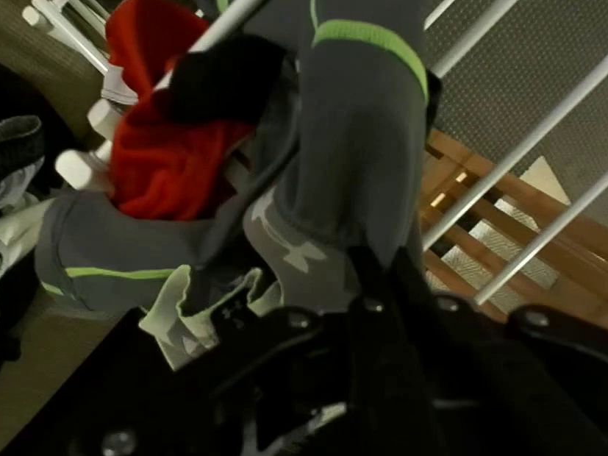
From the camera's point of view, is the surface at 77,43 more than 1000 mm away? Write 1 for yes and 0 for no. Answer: 0
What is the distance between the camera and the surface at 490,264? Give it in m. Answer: Approximately 0.878 m
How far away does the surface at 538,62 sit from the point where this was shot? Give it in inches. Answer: Approximately 74.2 in
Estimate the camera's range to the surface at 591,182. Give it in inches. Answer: Approximately 95.3 in
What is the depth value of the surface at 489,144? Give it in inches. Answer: Approximately 78.9 in
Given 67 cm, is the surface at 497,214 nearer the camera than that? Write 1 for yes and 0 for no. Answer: 0
